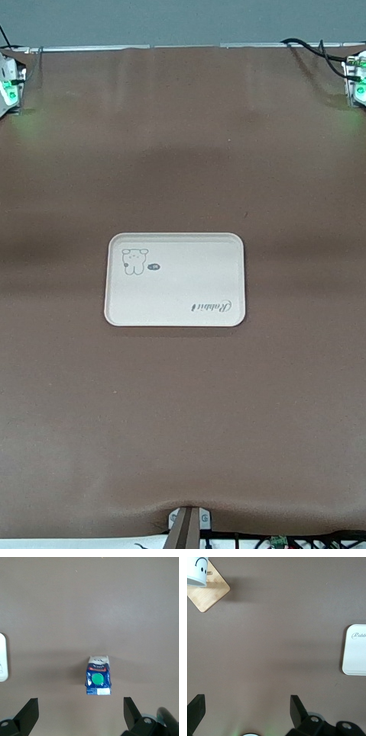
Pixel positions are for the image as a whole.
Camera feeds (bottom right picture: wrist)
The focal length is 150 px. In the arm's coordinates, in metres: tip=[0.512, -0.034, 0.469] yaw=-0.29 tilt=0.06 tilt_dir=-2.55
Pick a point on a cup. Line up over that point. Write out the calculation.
Cup: pixel (187, 569)
Where the gripper would land: (258, 648)
Offset right in the picture: about -0.150 m
Offset up in the picture: about 0.218 m
Picture right, in the arm's axes = (cos(yaw), sin(yaw)) = (cos(-0.29), sin(-0.29)) = (0.958, -0.286)
Picture up, in the arm's axes = (-sin(yaw), cos(yaw)) = (0.286, 0.958)
Move = offset right * picture right + offset up * picture up = -0.150 * (0.958, -0.286) + 0.218 * (0.286, 0.958) = (-0.081, 0.252) m
Goal = tip + move = (0.512, -0.034) + (-0.081, 0.252) = (0.431, 0.218) m
Length of the move = sqrt((-0.081)^2 + 0.252^2) = 0.265 m
Already lined up (within 0.02 m)? 0.265 >= 0.02, so no
